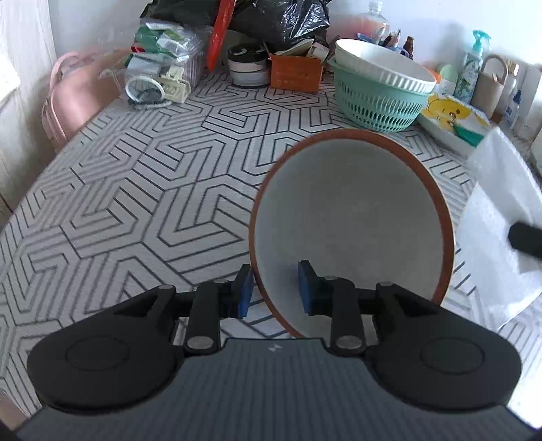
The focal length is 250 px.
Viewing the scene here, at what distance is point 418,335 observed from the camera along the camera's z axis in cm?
5.6

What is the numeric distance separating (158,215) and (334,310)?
183mm

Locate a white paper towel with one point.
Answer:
(498, 237)

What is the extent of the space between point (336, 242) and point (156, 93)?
1.132ft

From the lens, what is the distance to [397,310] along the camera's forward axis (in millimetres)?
70

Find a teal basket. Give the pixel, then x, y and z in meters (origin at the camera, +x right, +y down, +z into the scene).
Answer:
(376, 102), at (0.119, -0.125, 0.259)

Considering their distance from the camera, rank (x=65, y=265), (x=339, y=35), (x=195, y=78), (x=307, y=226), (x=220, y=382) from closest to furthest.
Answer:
(x=220, y=382) → (x=307, y=226) → (x=65, y=265) → (x=195, y=78) → (x=339, y=35)

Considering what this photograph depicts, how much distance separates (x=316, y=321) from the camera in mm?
127

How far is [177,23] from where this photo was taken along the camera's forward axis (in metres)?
0.313

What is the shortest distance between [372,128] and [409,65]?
0.424 ft

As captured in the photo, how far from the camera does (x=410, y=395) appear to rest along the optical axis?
3.7 centimetres

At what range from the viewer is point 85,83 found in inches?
13.02

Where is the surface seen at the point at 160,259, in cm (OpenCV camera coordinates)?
(-8.8, 3.9, 18.1)

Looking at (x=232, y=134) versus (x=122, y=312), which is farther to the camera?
(x=232, y=134)

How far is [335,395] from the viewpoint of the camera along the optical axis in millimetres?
42

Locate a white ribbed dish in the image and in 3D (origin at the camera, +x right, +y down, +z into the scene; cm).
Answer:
(383, 68), at (11.7, -15.1, 22.2)

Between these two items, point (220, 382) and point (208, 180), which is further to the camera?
point (208, 180)

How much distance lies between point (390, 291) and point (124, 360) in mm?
89

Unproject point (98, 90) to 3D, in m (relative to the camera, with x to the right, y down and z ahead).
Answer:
(-0.332, -0.225, 0.353)

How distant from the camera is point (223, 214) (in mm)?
213
